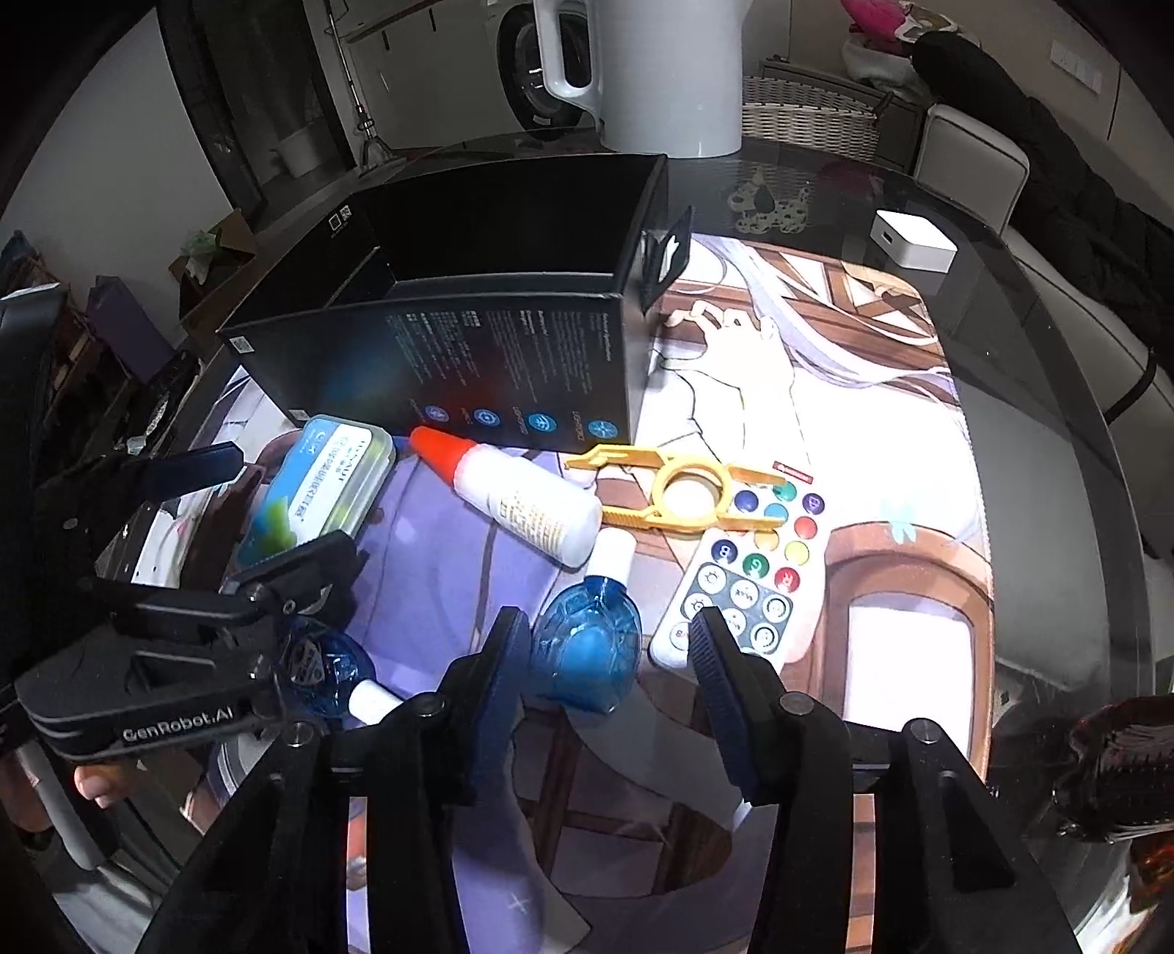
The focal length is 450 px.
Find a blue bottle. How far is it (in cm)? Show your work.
Location: (585, 654)
Opposite edges: (545, 611), (640, 626)
Size in pixels = √((640 − 545)² + (626 − 611)²) = 96 px
Actual size ≈ 2.6 cm
Depth = focal length × actual size / size in pixels = 450 × 2.6 / 96 = 12.2 cm
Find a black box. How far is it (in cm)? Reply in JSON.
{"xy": [483, 303], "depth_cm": 10.7}
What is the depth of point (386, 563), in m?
0.15
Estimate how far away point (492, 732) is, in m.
0.08
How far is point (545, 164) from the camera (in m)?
0.15
